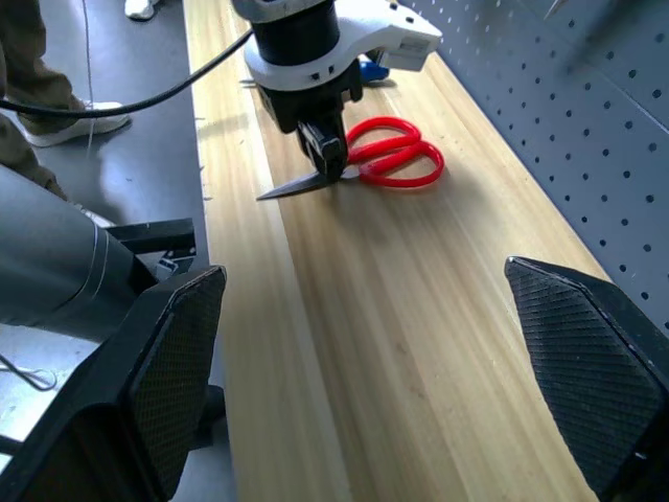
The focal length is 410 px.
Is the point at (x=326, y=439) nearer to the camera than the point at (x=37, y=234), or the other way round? point at (x=326, y=439)
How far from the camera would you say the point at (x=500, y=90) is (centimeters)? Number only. 39.5
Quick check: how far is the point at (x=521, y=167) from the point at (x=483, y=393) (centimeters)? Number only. 22.7
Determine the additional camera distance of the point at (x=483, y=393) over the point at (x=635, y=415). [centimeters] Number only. 17.8
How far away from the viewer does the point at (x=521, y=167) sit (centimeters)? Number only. 37.7
